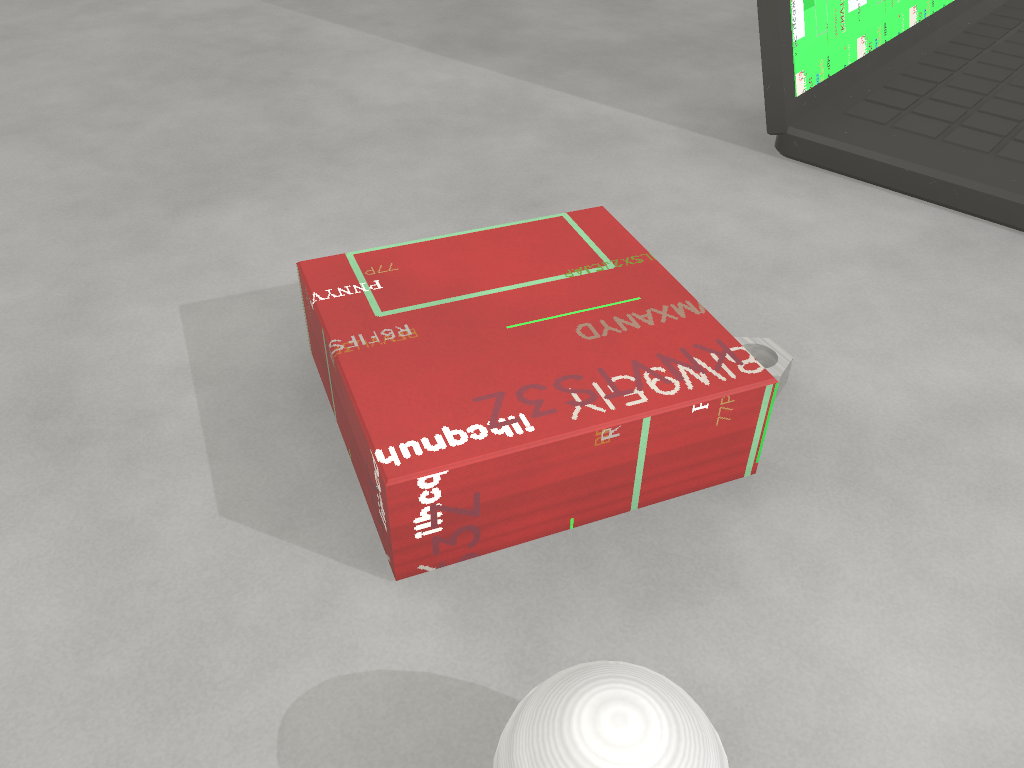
The distance from the camera to the box at (525, 383) is 187 millimeters.
The distance from the box at (525, 383) to the spot at (425, 660) is 59 millimeters.
From the viewpoint of this photo, the spot at (384, 693) is 162 millimeters away.
Seen from the camera, the spot at (566, 75) lies at a depth of 407 millimeters.
The camera's distance to the spot at (47, 30) comes out to 448 millimeters.
The camera's distance to the spot at (426, 519) comes out to 173 millimeters.
Seen from the camera, the spot at (501, 304) lies at a depth of 210 millimeters.
